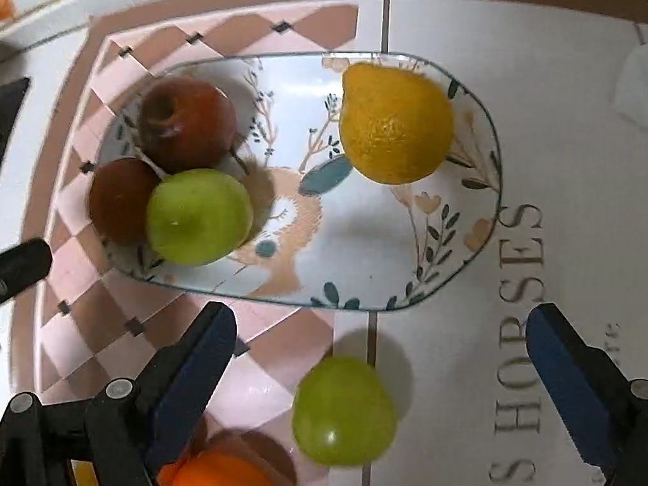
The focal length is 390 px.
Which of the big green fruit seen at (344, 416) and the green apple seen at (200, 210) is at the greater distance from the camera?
The green apple is the more distant one.
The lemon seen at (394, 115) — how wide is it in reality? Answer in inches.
Looks like 2.3 inches.
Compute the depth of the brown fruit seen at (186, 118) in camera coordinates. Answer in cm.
Approximately 20.0 centimetres.
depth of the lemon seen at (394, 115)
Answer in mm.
I'd estimate 187 millimetres.
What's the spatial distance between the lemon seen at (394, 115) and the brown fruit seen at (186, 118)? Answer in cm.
Approximately 11.7 centimetres.
